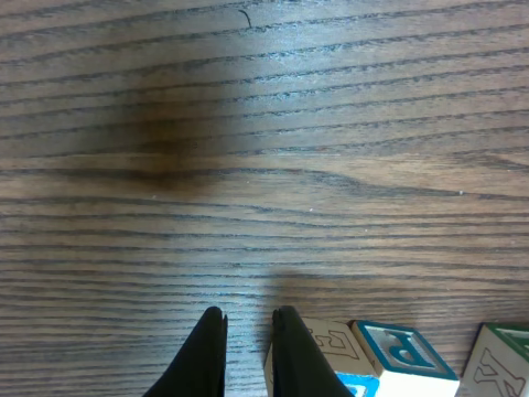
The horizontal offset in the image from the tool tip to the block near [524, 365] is 4.1 inches right.
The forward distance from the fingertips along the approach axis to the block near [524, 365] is 0.8 inches.
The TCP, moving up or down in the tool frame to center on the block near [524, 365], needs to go 1.6 inches down.
